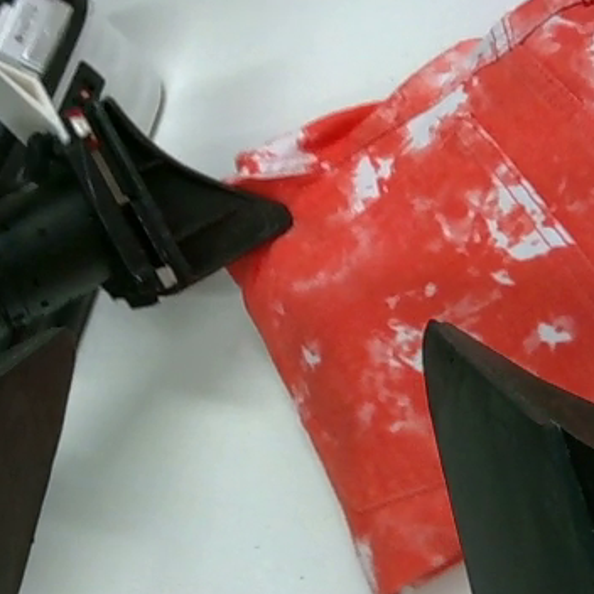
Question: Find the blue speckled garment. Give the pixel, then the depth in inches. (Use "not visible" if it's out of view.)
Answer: not visible

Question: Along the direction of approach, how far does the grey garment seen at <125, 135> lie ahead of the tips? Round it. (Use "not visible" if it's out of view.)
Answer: not visible

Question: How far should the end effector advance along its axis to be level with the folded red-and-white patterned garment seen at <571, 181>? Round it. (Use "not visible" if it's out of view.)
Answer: 5 in.

